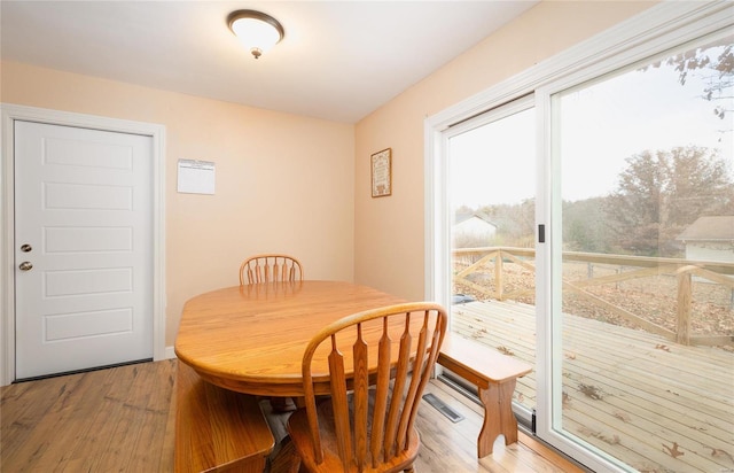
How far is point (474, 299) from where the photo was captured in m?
2.27

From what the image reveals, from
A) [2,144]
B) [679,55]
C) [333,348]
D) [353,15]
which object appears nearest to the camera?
[333,348]

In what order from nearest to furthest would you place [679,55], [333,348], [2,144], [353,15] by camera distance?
[333,348], [679,55], [353,15], [2,144]

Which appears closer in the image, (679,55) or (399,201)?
(679,55)

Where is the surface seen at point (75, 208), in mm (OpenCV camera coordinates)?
(-2323, -224, 2471)

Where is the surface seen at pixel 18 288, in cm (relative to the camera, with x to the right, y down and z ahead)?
(-263, 39, 234)

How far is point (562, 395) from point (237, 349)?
162cm

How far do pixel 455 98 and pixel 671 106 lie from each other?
1195 millimetres

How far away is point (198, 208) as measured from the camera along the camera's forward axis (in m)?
2.85

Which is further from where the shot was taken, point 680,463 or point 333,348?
point 680,463

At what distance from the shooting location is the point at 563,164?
1625mm

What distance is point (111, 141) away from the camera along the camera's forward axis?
2586mm

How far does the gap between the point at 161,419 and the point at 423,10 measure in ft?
9.26

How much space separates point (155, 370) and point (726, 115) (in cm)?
367

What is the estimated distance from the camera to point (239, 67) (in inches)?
90.8

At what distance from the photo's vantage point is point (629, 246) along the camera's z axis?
54.6 inches

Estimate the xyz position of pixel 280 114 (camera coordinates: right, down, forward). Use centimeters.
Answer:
(-89, -126, 320)

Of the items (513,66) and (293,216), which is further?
(293,216)

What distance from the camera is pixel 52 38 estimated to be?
197 centimetres

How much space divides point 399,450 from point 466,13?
6.97 ft

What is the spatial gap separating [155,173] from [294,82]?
1.43 m

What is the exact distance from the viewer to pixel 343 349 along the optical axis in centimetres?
113

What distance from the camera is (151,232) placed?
2.71 m
